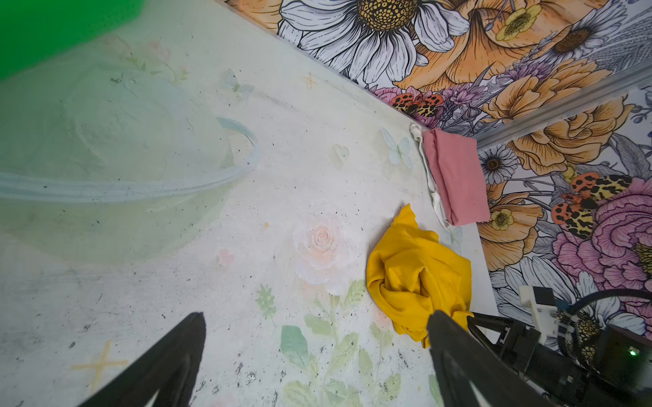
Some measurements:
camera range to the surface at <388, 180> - 47.2 cm
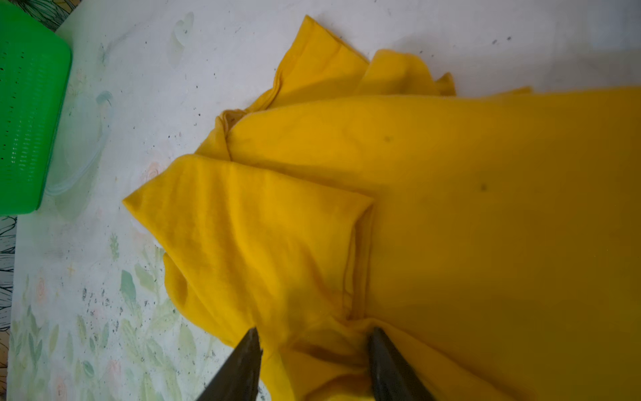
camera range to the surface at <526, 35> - 11.2 cm
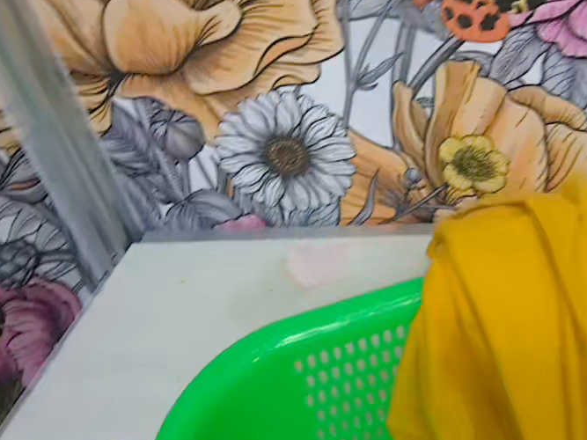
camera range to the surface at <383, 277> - 48.1 cm
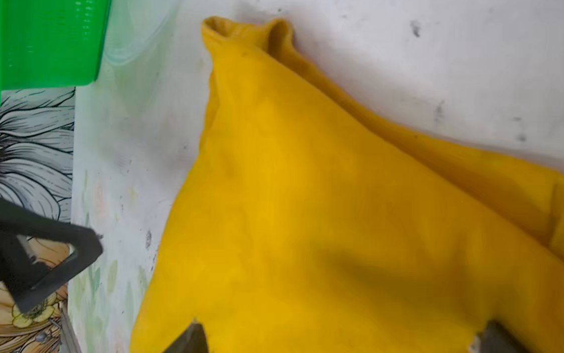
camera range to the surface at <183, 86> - 26.9 cm
